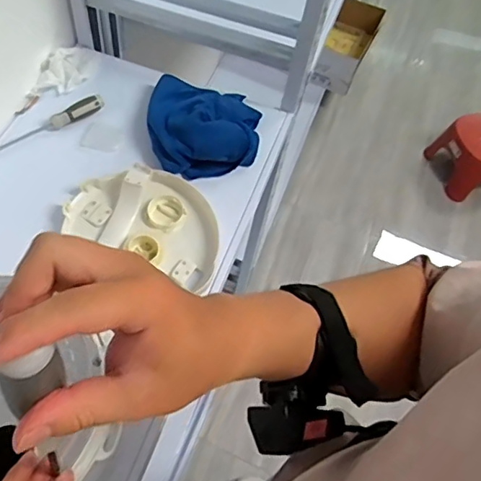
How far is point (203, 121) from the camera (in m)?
0.77
